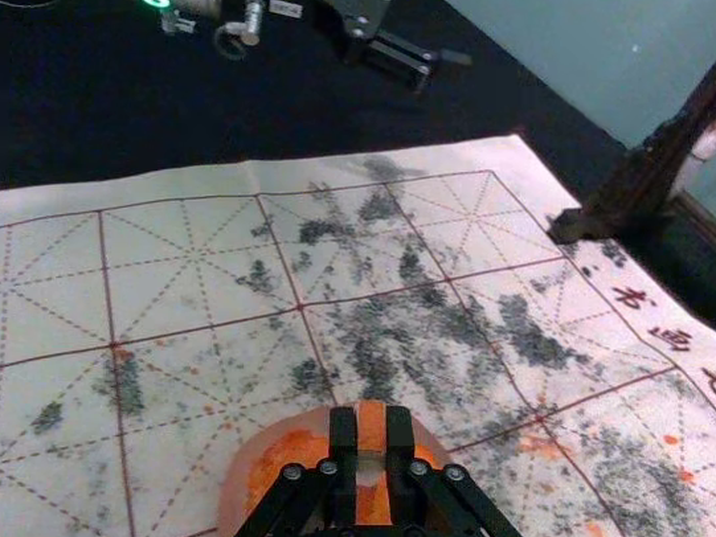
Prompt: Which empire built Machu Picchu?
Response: Machu Picchu was built by the Inca Empire.

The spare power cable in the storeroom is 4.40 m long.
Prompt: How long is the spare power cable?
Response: The spare power cable is 4.40 m long.

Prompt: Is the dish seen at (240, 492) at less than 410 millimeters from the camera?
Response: yes

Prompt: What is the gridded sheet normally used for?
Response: Practising brush calligraphy

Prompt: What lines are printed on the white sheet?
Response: It has a grid of solid reddish lines with dashed lines crossing inside each square.

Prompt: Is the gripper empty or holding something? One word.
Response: Holding

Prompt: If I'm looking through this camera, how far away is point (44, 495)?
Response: 209 millimeters

